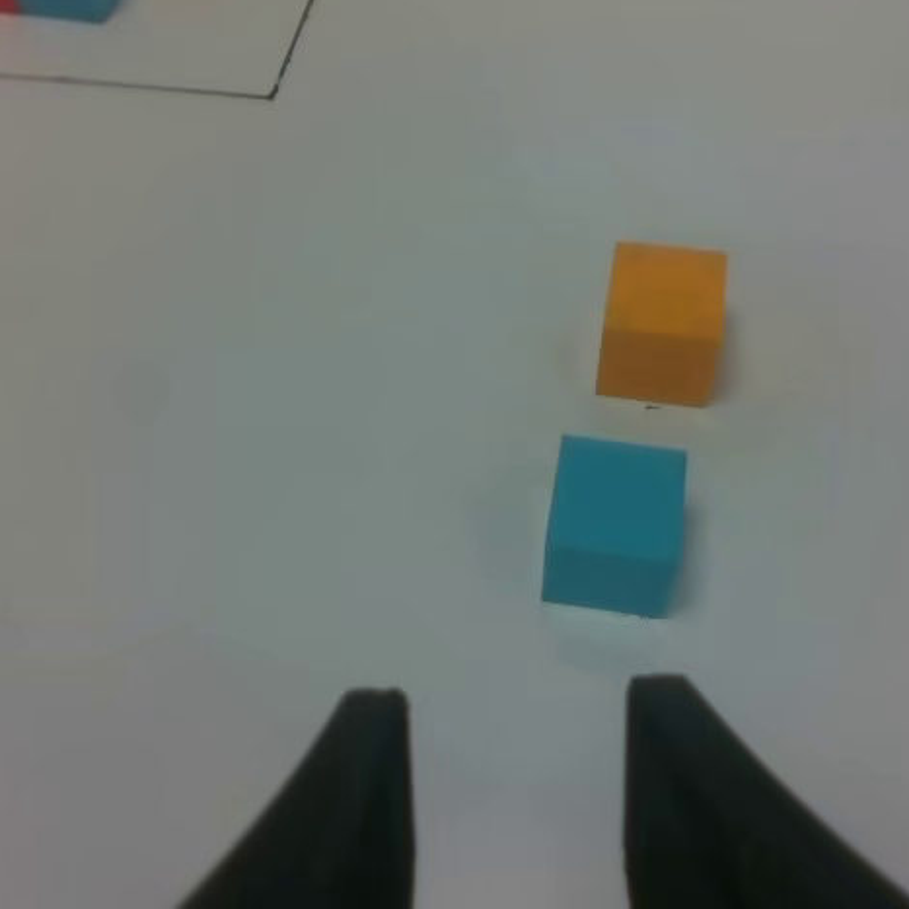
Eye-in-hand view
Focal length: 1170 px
[request] So how far away from us is the blue cube at <616, 522> in this picture? [metres] Just the number.
[reply] 0.358
[request] So how far away from us is the orange cube at <664, 320> in this picture? [metres] Just the number.
[reply] 0.404
[request] Is the blue cube at <616, 522> within 0.043 m of the gripper's line of approach? (yes/no)
[reply] no
[request] Test item: indicate whether the orange cube at <664, 320> is located left or right of the gripper.
[reply] right
